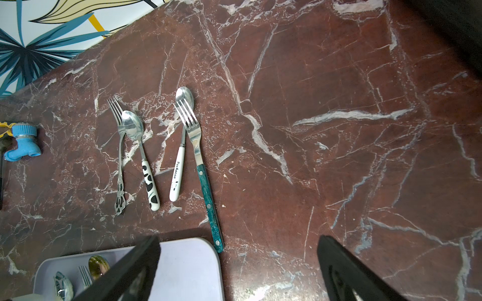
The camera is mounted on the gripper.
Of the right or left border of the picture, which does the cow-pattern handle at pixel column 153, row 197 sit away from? right
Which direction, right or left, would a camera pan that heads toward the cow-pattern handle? left
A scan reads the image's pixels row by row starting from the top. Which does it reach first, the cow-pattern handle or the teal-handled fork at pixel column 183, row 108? the teal-handled fork
